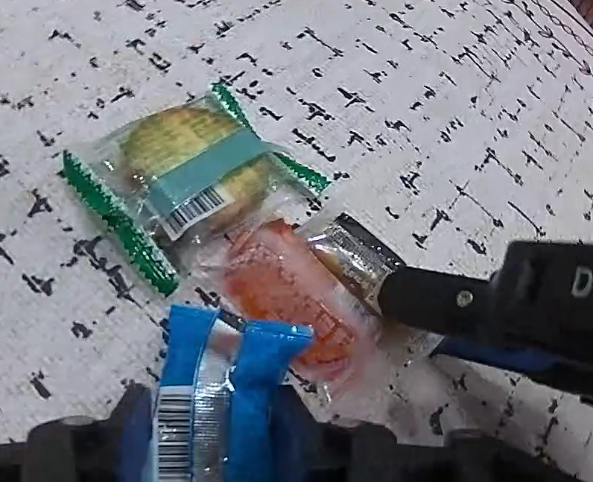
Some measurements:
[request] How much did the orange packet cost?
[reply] Can't tell from the photo.
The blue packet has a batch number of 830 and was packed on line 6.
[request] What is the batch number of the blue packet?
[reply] 830
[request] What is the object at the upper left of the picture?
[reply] It is a clear wrapped packet with a round, bun-like food item inside.
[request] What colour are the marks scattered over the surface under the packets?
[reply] The marks are black.
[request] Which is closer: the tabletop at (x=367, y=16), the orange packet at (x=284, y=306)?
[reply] The orange packet is the nearer one.
